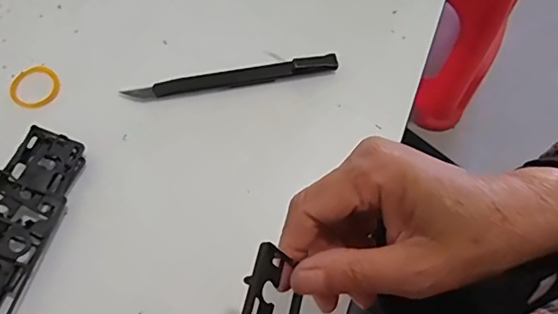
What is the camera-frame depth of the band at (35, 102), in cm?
34.1
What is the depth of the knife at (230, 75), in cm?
34.4
